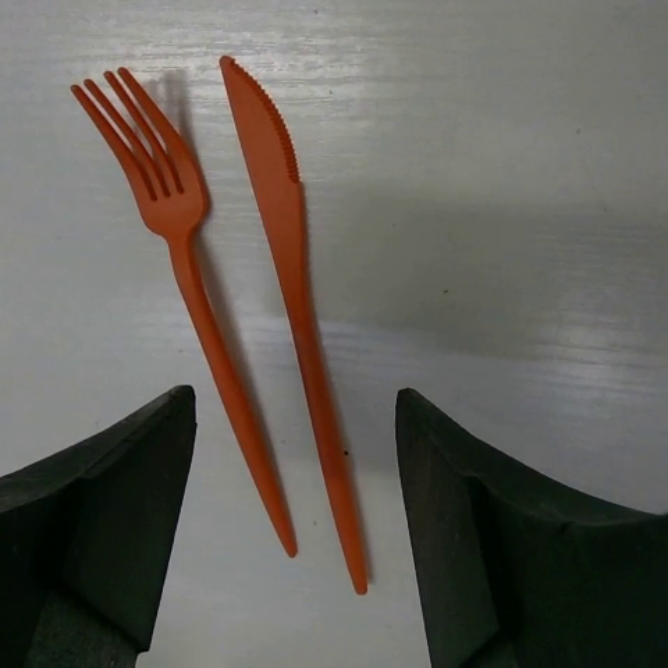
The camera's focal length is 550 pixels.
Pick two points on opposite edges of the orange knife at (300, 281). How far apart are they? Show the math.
Physical size ≈ 15.6 cm
Edges: (249, 74), (364, 533)
Apparent size = √((364 - 249)² + (533 - 74)²) = 473 px
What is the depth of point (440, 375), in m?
0.167
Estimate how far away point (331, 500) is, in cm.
19.3
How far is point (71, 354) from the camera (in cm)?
19.8
